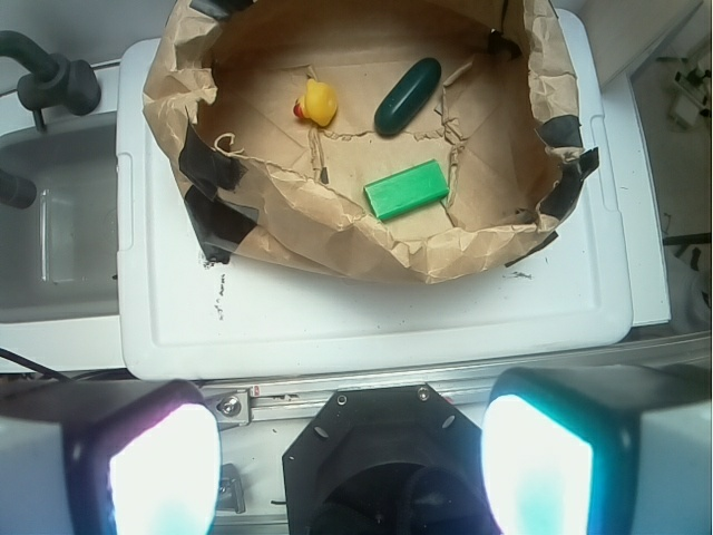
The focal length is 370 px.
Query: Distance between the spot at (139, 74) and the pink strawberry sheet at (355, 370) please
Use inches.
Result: no pink strawberry sheet in view
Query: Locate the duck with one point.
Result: (318, 101)
